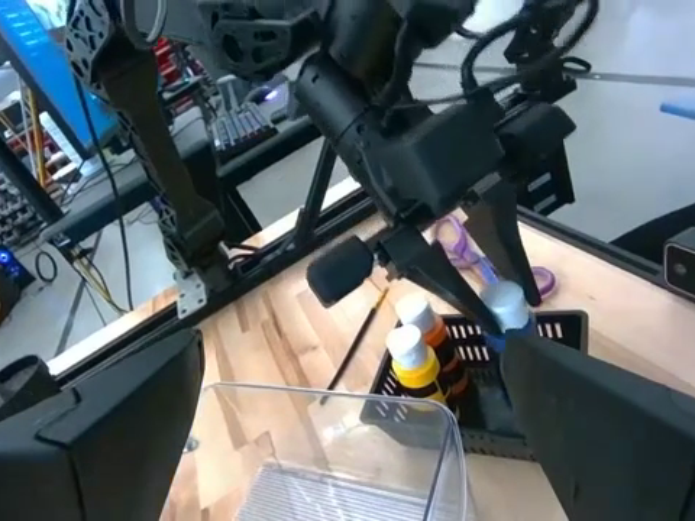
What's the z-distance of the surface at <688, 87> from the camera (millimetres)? 2248 mm
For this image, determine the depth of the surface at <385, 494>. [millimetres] 368 mm
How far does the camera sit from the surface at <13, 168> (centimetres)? 101.8 cm
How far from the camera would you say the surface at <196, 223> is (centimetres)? 63.6 cm
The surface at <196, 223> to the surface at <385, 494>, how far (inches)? 16.9 in
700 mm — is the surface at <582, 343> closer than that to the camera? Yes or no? yes
